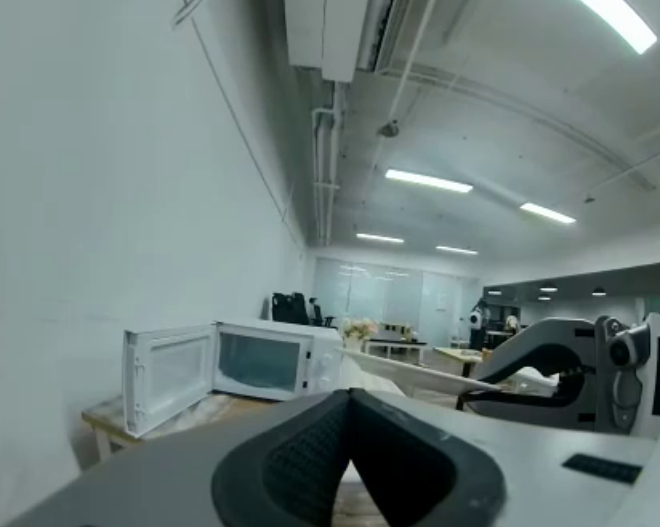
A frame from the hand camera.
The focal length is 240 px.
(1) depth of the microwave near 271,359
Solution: roughly 0.77m
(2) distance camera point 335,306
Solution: roughly 5.40m
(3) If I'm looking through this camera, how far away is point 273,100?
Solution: roughly 1.93m
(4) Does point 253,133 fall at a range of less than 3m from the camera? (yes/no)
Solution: yes
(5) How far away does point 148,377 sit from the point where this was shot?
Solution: roughly 0.44m
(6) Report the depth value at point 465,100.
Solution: roughly 2.30m
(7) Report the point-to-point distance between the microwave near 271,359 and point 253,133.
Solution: roughly 1.62m
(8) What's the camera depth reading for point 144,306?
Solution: roughly 0.80m
